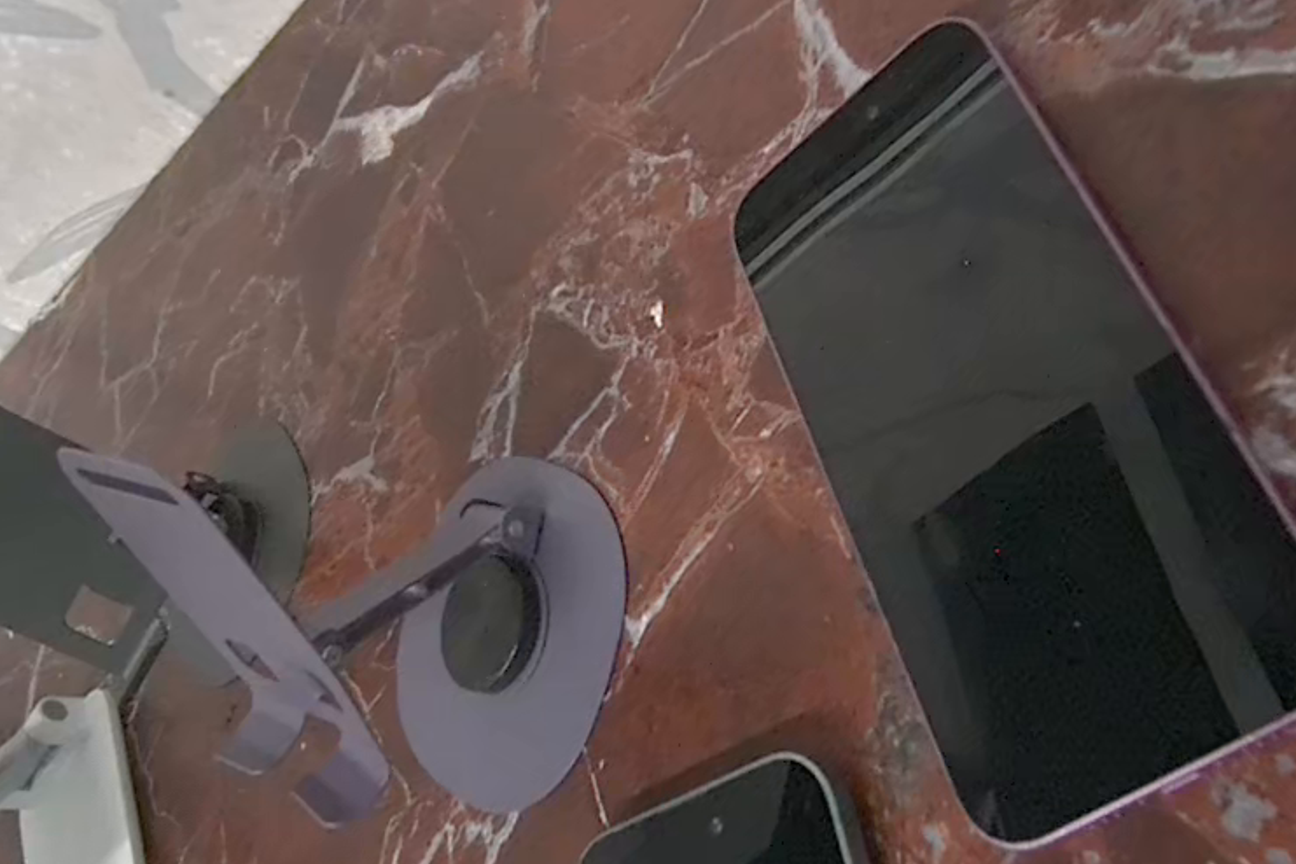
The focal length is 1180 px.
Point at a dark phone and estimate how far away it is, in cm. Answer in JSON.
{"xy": [1109, 604], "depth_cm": 20.2}
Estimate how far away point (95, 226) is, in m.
0.61
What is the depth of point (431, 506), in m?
0.34
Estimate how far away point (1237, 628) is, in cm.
18.8
